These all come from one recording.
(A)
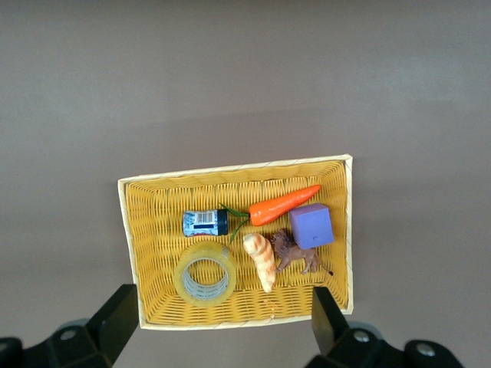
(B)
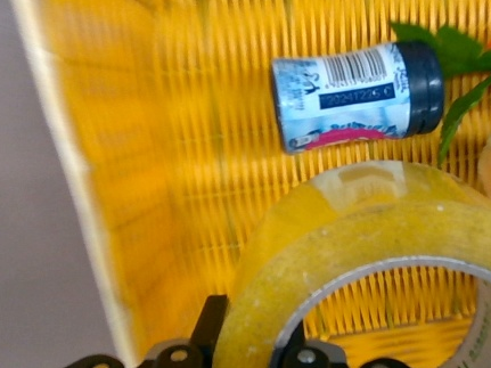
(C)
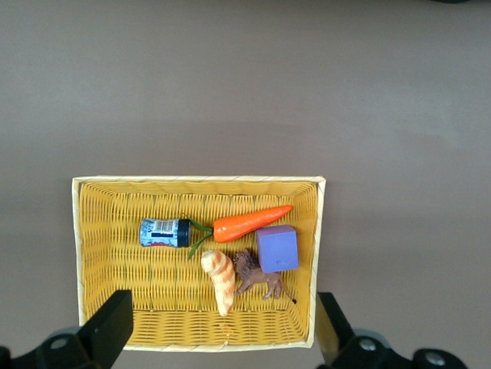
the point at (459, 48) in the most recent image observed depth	21.0 inches
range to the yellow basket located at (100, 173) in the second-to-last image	8.2 inches
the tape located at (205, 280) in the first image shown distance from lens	22.9 inches
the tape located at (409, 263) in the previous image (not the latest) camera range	4.4 inches
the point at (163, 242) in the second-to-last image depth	9.9 inches
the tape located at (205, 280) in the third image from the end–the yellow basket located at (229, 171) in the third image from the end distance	9.5 inches
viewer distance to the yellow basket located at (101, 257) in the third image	20.9 inches
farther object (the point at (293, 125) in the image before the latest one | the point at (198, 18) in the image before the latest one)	the point at (198, 18) in the image before the latest one
